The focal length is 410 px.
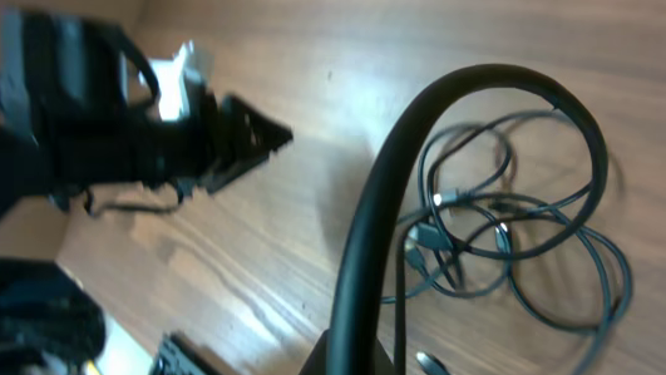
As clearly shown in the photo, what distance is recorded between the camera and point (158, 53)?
0.77m

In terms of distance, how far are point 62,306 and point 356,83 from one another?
204.1 centimetres

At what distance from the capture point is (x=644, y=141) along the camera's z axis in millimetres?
351

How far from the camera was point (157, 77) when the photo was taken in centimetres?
38.3

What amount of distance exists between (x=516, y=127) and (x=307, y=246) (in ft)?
0.93

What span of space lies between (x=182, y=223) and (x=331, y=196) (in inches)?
11.01

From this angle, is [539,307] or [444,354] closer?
[539,307]

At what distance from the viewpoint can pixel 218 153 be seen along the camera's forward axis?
34.1 cm

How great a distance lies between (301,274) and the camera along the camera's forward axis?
1.707ft

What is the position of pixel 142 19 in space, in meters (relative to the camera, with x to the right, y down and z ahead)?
(-0.372, -0.329, 0.819)

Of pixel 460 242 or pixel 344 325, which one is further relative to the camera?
pixel 460 242

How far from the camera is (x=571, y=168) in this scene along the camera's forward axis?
378mm

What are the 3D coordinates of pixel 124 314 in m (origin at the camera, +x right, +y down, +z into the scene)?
(-0.354, 0.216, 0.699)

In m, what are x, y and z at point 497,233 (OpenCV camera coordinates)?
(0.167, 0.047, 0.403)

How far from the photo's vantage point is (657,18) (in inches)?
14.24

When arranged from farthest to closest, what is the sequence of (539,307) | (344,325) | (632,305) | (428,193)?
(428,193) → (539,307) → (632,305) → (344,325)

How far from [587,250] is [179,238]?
1.838 feet

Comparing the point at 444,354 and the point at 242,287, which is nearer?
the point at 444,354

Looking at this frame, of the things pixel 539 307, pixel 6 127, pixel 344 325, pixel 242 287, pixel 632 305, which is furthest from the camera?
pixel 242 287

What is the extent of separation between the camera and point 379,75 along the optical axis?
0.51 m

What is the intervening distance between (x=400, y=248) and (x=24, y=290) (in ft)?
6.75

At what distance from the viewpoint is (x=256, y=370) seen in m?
0.53

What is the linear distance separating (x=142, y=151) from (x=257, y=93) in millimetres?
315
